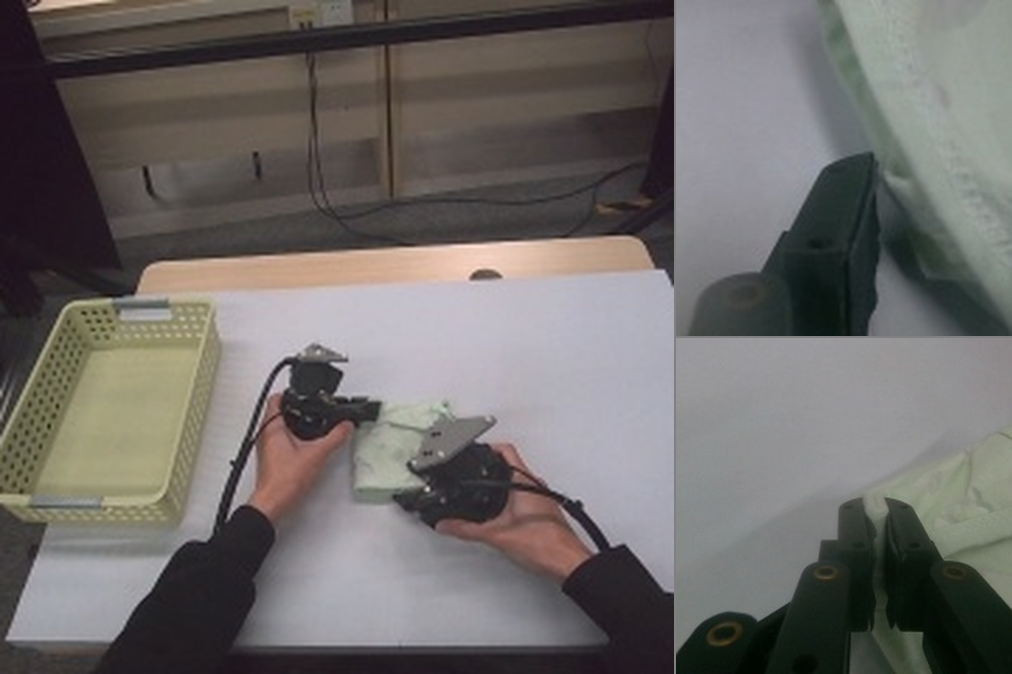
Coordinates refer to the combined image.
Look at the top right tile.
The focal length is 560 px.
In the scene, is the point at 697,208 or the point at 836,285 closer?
the point at 836,285

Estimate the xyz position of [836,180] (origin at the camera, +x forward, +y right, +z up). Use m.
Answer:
(0.087, -0.001, -0.002)

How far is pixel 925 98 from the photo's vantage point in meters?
0.088

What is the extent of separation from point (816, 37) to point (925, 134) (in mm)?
56

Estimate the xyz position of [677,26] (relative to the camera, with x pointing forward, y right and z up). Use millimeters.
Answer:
(136, -38, 33)

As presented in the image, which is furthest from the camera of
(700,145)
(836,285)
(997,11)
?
(700,145)

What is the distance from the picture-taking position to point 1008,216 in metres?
0.081

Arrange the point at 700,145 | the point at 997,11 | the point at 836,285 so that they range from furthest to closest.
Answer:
the point at 700,145, the point at 997,11, the point at 836,285

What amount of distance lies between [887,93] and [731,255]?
45 mm

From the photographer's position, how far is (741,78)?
12.8cm

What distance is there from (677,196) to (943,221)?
0.192 feet

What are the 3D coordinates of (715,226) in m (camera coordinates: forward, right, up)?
(0.112, -0.024, -0.011)

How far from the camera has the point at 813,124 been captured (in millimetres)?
121

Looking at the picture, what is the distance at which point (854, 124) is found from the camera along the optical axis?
0.121 meters

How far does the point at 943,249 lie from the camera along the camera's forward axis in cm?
8.2

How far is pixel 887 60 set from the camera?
0.300 feet

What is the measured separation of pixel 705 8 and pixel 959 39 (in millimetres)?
70

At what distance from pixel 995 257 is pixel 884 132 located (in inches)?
1.05

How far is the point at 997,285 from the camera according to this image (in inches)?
3.06

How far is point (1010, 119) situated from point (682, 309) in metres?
0.067

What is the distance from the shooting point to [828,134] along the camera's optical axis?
0.393 feet

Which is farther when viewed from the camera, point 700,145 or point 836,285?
point 700,145
